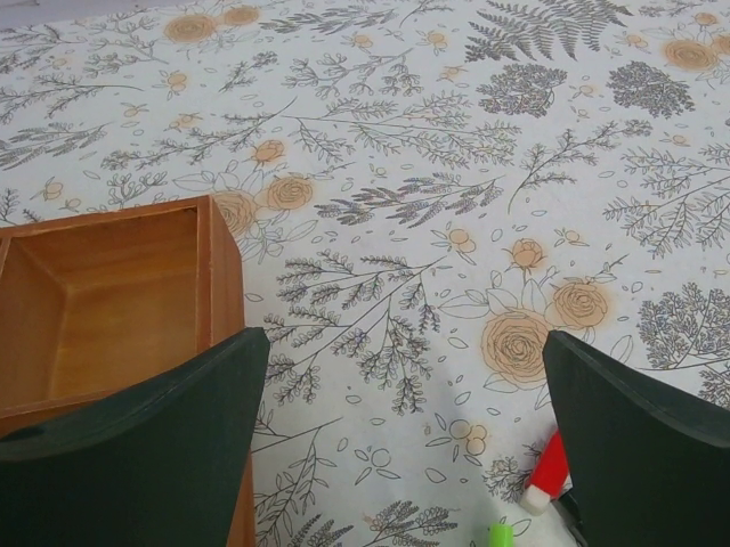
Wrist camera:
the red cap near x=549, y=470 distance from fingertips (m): 0.093
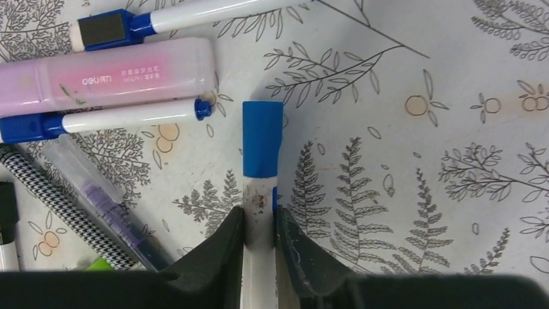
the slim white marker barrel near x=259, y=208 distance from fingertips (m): 0.011
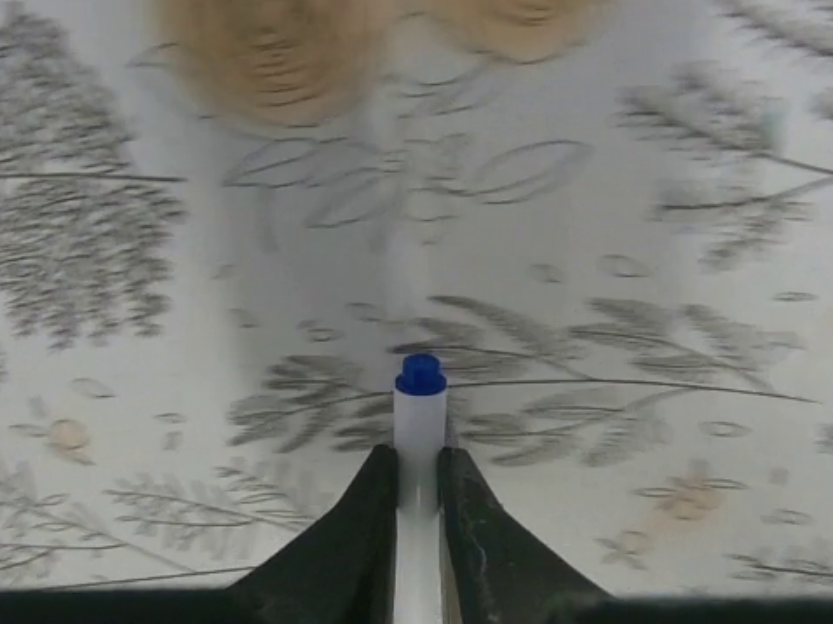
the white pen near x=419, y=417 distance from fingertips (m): 0.017
